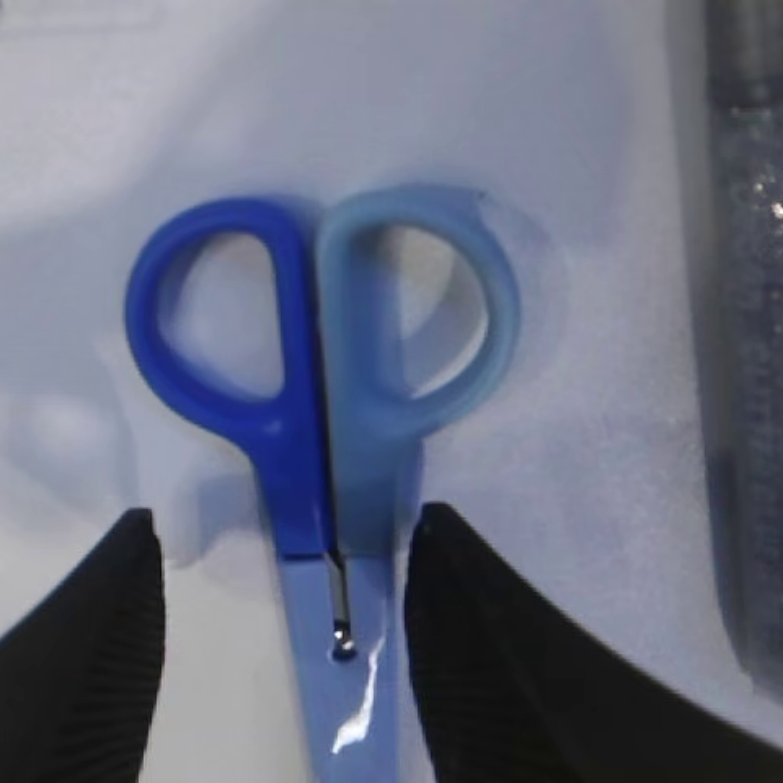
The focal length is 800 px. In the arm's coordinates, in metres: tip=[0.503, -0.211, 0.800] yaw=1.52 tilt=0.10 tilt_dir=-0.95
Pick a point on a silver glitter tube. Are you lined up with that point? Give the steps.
Silver glitter tube: pixel (759, 325)
Going straight down, the gripper lands at: (281, 528)
Error right in the image ≈ 0.060 m
Error up in the image ≈ 0.036 m
Image right, in the arm's axes = (cos(yaw), sin(yaw)) = (cos(1.52), sin(1.52)) = (0.051, 0.999)
Image up, in the arm's axes = (-sin(yaw), cos(yaw)) = (-0.999, 0.051)
Move = error right × image right + error up × image up = 0.060 × (0.051, 0.999) + 0.036 × (-0.999, 0.051) = (-0.033, 0.062) m
Target = tip + move = (0.503, -0.211) + (-0.033, 0.062) = (0.470, -0.149) m
Length of the move = √((-0.033)² + 0.062²) = 0.070 m
Lined up (within 0.02 m)? 0.070 ≥ 0.02, so no
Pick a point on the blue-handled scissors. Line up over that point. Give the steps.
Blue-handled scissors: pixel (320, 385)
Going straight down, the gripper lands at: (281, 528)
Error right in the image ≈ 0.006 m
Error up in the image ≈ 0.023 m
Image right, in the arm's axes = (cos(yaw), sin(yaw)) = (cos(1.52), sin(1.52)) = (0.051, 0.999)
Image up, in the arm's axes = (-sin(yaw), cos(yaw)) = (-0.999, 0.051)
Move = error right × image right + error up × image up = 0.006 × (0.051, 0.999) + 0.023 × (-0.999, 0.051) = (-0.023, 0.007) m
Target = tip + move = (0.503, -0.211) + (-0.023, 0.007) = (0.480, -0.204) m
Length of the move = √((-0.023)² + 0.007²) = 0.024 m
Lined up before moving (within 0.02 m)? 0.024 ≥ 0.02, so no
